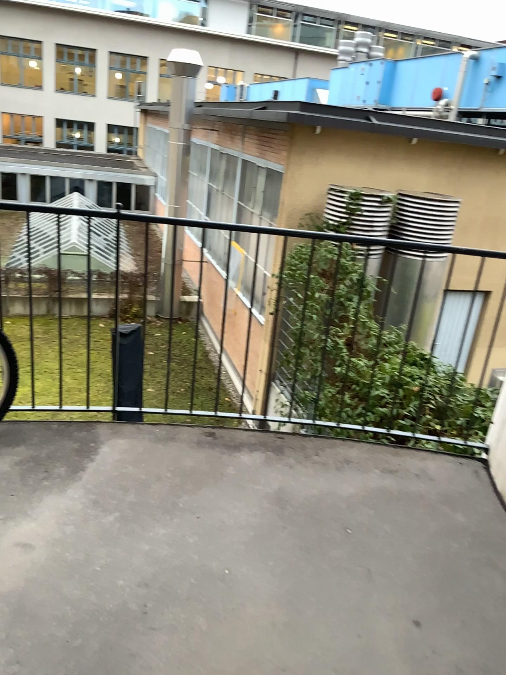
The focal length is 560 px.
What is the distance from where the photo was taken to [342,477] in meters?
2.53

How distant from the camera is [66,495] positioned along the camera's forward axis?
2.19m

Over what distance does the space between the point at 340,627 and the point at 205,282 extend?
1551 millimetres

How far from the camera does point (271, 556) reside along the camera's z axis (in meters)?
2.02

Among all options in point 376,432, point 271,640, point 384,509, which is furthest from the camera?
point 376,432

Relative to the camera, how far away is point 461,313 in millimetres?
2650

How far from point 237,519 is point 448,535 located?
0.84m

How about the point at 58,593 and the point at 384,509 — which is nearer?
the point at 58,593

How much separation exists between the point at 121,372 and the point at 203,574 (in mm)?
1128

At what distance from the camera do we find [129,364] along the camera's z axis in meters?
2.71

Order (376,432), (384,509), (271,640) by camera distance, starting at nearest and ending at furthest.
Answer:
(271,640)
(384,509)
(376,432)

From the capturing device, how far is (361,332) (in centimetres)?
273

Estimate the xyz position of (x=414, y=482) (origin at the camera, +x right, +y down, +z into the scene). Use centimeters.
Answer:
(73, 69, 254)

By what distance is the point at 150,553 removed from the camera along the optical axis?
196 cm

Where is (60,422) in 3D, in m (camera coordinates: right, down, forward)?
(-0.92, 0.44, 2.69)

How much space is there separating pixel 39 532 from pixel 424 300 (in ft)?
6.28

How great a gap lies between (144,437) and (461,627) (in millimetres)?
1526

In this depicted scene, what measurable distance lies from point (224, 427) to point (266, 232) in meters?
0.99

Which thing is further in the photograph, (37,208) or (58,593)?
(37,208)

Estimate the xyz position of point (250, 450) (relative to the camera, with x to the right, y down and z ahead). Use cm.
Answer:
(-1, 57, 266)

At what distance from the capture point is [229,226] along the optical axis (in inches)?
102

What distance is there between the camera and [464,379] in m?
2.76

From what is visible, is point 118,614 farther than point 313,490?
No
